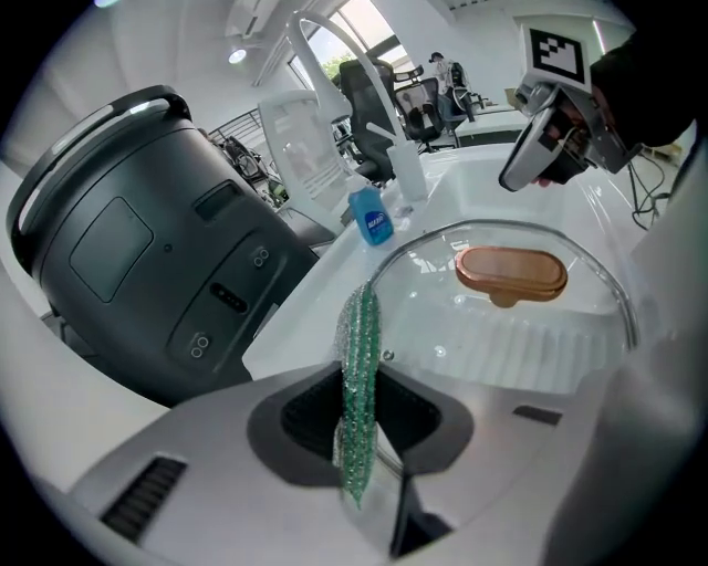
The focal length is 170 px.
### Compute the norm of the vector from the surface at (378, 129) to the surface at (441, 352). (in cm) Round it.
33 centimetres

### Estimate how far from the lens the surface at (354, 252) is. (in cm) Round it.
29 centimetres

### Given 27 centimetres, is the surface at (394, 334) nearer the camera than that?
yes

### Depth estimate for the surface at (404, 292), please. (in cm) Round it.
24 centimetres

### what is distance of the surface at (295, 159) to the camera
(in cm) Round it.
49 centimetres

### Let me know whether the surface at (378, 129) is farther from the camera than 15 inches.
no

